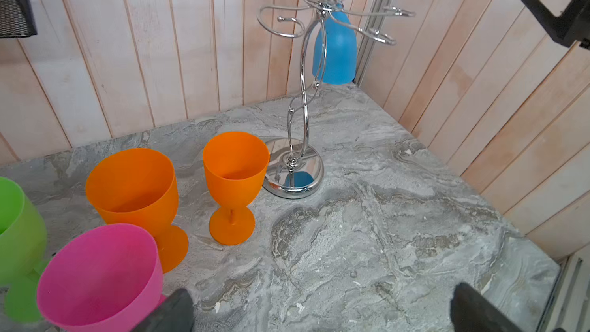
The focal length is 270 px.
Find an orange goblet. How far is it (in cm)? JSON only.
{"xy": [235, 155], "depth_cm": 39.0}
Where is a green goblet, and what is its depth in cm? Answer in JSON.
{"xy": [11, 255], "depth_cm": 24.4}
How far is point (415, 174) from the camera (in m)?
0.664
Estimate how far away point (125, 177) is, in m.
0.322
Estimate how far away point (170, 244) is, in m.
0.411
